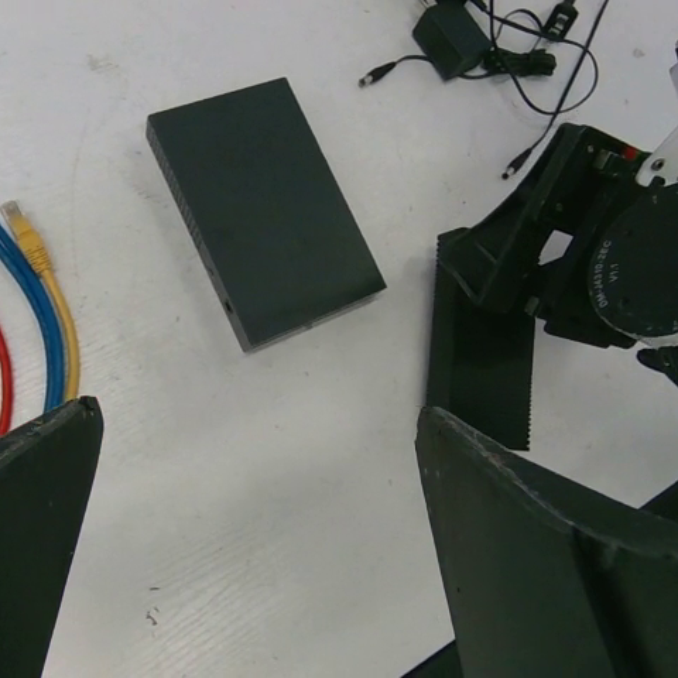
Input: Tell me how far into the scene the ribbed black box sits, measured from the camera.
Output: 39cm
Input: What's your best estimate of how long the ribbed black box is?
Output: 16cm
